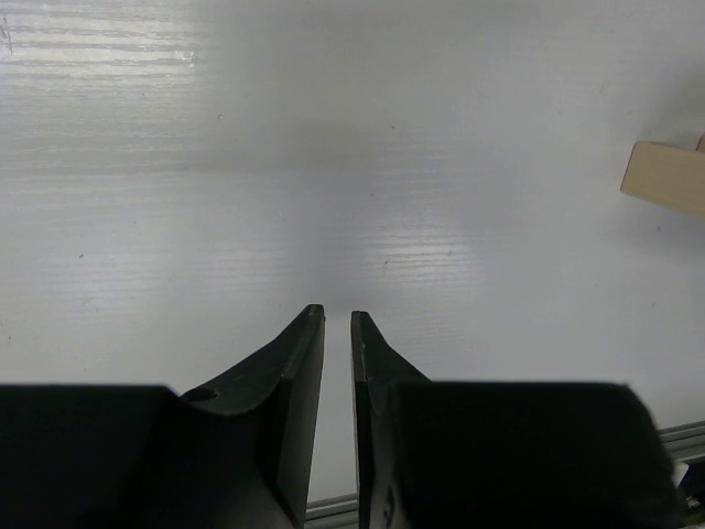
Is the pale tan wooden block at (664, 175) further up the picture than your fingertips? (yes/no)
Yes.

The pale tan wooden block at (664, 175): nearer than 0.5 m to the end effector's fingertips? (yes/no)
Yes.

